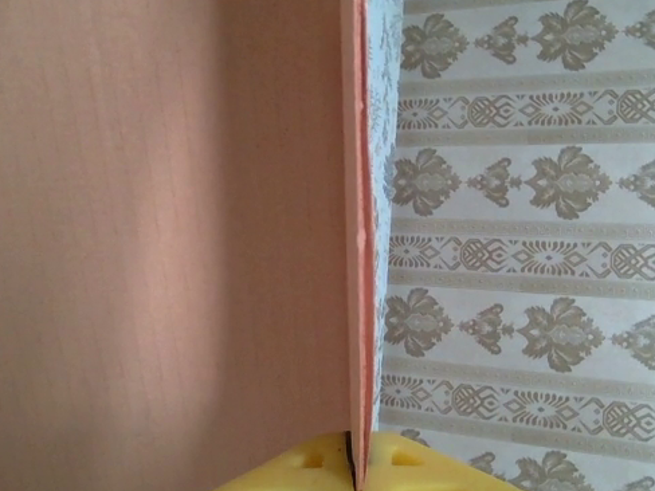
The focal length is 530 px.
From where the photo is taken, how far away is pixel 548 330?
0.48 metres

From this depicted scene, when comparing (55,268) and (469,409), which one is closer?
(55,268)

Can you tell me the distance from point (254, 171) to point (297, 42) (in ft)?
0.08

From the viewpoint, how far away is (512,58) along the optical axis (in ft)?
1.67

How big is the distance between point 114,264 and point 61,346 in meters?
0.02

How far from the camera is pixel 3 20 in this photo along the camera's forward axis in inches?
4.06

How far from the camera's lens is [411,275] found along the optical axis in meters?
0.53

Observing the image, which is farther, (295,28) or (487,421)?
(487,421)

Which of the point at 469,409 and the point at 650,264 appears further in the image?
the point at 469,409

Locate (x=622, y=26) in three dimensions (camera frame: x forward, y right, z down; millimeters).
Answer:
(475, 272, -203)

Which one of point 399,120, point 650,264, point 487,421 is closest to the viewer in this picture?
point 650,264

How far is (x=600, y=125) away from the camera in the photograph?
474 millimetres

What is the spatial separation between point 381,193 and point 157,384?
37.3 cm

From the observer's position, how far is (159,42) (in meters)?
0.10

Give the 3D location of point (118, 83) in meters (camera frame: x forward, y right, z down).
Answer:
(0.102, -0.040, -0.031)

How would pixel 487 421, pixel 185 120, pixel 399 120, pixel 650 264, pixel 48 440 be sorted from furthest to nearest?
1. pixel 399 120
2. pixel 487 421
3. pixel 650 264
4. pixel 48 440
5. pixel 185 120

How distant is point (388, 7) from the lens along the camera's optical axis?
462mm

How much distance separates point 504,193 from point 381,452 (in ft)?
1.50

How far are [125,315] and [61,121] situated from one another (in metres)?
0.04

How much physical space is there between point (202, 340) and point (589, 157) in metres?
0.46

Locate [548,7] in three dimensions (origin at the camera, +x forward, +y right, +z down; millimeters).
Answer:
(500, 213, -230)

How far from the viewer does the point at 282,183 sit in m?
0.10

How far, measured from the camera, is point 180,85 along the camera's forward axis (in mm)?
100
